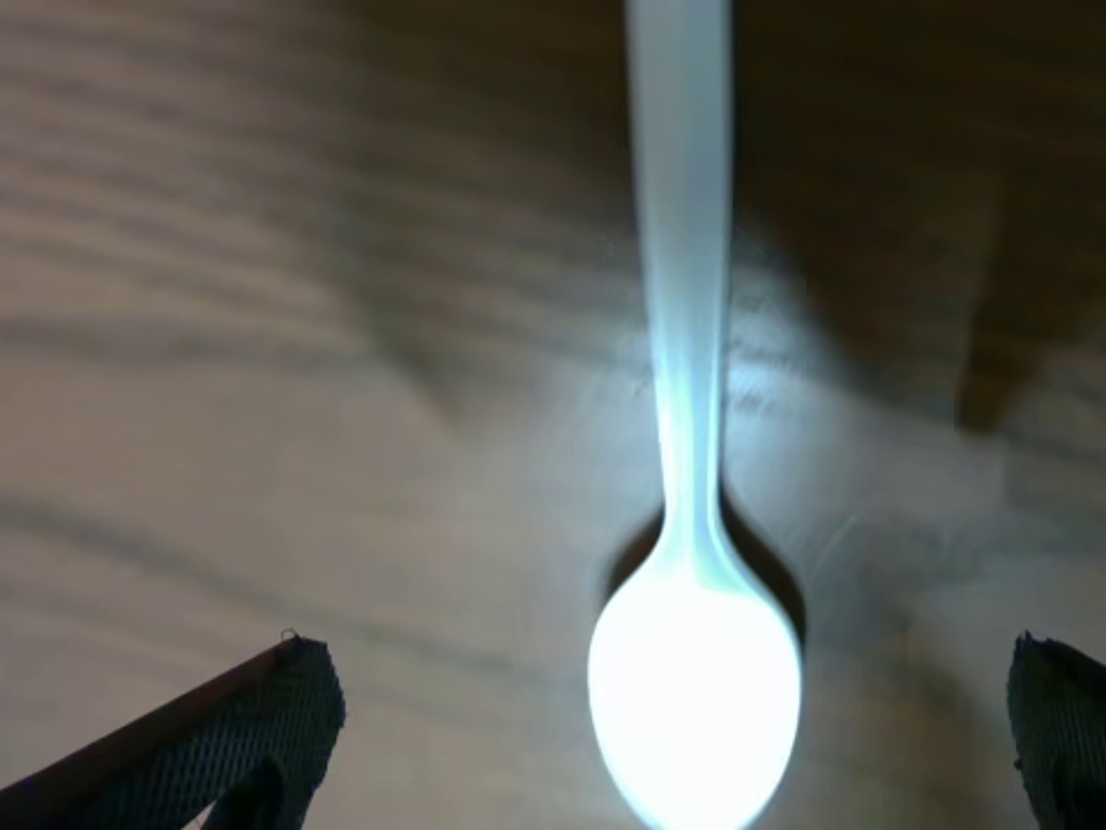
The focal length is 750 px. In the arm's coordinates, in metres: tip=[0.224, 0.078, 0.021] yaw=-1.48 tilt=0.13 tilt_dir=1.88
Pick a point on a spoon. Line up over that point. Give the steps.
Spoon: at (692, 658)
Spot straight below the gripper: (686, 521)
Error right in the picture: about 0.002 m
Error up in the picture: about -0.029 m
Picture right, in the arm's axes = (cos(yaw), sin(yaw)) = (cos(-1.48), sin(-1.48)) = (0.091, -0.996)
Picture up, in the arm's axes = (-sin(yaw), cos(yaw)) = (0.996, 0.091)
Move = error right * picture right + error up * picture up = 0.002 * (0.091, -0.996) + (-0.029) * (0.996, 0.091) = (-0.029, -0.005) m
Goal = tip + move = (0.224, 0.078) + (-0.029, -0.005) = (0.195, 0.073) m
Length of the move = sqrt((-0.029)^2 + (-0.005)^2) = 0.029 m
Lined up to begin with (within 0.02 m)? 0.029 >= 0.02, so no
